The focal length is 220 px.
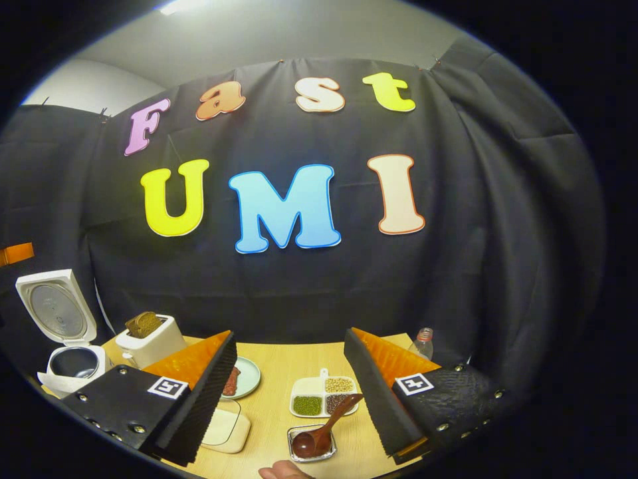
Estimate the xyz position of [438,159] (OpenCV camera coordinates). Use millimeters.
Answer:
(455, -332, 651)

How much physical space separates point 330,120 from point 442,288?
0.779 metres

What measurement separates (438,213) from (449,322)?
0.443 metres

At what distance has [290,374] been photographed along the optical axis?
459mm

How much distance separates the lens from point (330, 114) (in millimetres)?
659

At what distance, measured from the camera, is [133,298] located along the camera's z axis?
2.069 ft

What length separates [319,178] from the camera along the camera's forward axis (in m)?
0.660

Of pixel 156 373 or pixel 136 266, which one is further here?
pixel 136 266

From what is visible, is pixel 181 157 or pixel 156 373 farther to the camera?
pixel 181 157

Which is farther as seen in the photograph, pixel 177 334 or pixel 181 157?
pixel 181 157

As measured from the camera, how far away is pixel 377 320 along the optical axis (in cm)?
68.8

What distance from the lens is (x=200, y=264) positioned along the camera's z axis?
65.2cm

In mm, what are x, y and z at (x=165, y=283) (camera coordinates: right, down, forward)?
(-579, 191, 645)

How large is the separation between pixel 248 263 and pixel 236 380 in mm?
418

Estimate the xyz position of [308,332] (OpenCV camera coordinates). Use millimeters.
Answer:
(-29, 370, 681)

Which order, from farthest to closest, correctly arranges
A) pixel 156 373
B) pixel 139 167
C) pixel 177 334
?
pixel 139 167
pixel 177 334
pixel 156 373

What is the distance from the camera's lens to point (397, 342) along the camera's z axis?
0.567m

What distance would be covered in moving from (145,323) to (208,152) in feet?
2.211

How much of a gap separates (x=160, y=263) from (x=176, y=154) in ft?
1.606

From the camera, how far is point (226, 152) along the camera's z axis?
640mm

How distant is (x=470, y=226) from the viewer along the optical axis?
592 millimetres

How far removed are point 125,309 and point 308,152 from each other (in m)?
1.084

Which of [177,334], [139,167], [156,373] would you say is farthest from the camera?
[139,167]
